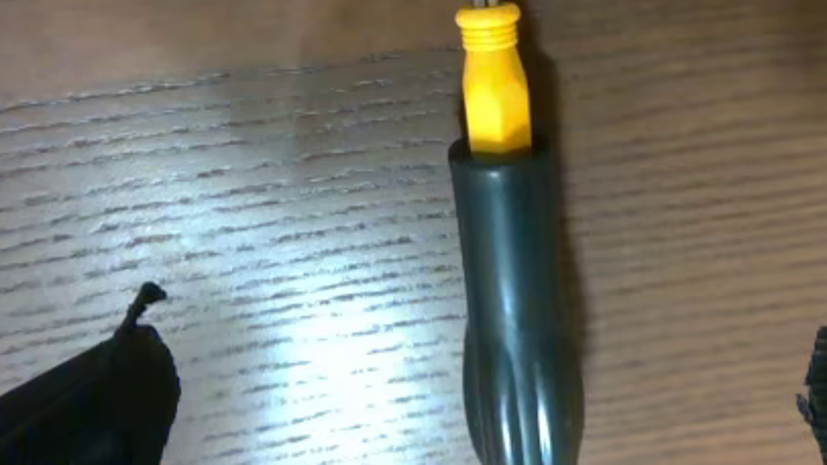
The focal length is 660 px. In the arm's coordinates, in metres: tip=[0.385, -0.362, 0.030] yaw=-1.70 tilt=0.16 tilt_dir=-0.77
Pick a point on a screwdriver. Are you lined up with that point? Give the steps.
Screwdriver: at (520, 345)
Where the gripper would land: (472, 297)
Gap right in the image ~ 0.008 m
Gap up in the image ~ -0.009 m
Image right, in the arm's axes = (cos(yaw), sin(yaw)) = (cos(-1.70), sin(-1.70)) = (-0.129, -0.992)
Image up, in the arm's axes = (-sin(yaw), cos(yaw)) = (0.992, -0.129)
Move = gap right * image right + gap up * image up = 0.008 * (-0.129, -0.992) + (-0.009) * (0.992, -0.129) = (-0.010, -0.007) m
Goal = tip + move = (0.385, -0.362) + (-0.010, -0.007) = (0.375, -0.369) m
Distance to move = sqrt((-0.010)**2 + (-0.007)**2) = 0.012 m
Lined up (within 0.02 m)? 0.012 < 0.02, so yes
